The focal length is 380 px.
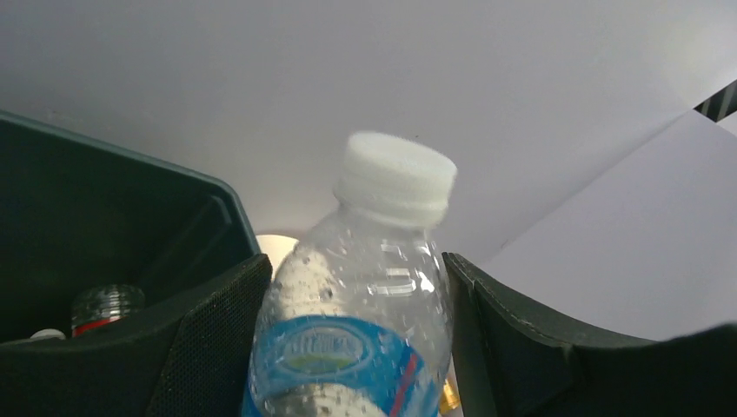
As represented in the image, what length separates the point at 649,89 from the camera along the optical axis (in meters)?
0.713

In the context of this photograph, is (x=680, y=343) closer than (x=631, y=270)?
Yes

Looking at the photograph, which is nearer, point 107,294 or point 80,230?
point 80,230

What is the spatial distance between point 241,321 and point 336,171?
1.396 feet

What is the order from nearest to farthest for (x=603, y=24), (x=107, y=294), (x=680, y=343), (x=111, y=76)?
(x=680, y=343) < (x=111, y=76) < (x=107, y=294) < (x=603, y=24)

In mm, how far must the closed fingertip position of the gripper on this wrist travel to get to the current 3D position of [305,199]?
416

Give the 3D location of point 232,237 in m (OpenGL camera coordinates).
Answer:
(-0.136, -0.024, -0.368)

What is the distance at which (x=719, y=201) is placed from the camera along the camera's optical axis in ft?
2.626

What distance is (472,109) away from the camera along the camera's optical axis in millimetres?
541

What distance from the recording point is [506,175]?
737 mm

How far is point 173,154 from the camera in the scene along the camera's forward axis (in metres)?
0.408

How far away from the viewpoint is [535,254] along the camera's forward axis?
3.299ft

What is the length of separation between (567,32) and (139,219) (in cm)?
55.9

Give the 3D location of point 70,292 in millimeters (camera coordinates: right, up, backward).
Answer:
(-310, -81, -384)

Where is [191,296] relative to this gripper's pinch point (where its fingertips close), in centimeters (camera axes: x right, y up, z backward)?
(-4.0, -0.3, 5.1)

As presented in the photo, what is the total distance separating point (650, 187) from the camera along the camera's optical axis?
88.3 cm

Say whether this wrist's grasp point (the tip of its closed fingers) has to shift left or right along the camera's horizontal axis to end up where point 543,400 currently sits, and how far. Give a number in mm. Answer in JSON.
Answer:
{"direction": "right", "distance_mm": 37}

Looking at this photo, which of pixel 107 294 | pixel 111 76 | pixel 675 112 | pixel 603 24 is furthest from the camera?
pixel 675 112

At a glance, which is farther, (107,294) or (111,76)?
(107,294)

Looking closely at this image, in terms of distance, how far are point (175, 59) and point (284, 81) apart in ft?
0.338

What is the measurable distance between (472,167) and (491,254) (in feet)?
1.549

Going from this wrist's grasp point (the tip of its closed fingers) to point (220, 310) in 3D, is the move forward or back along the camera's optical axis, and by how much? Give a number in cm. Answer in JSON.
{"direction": "back", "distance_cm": 4.9}

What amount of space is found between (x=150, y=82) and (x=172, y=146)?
7.7cm

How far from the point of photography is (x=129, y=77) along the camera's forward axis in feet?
1.086

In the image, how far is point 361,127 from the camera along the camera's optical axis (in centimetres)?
48.4

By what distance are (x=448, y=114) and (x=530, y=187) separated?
0.388m

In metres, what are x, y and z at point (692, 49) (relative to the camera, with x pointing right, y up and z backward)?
(0.568, 0.290, -0.662)
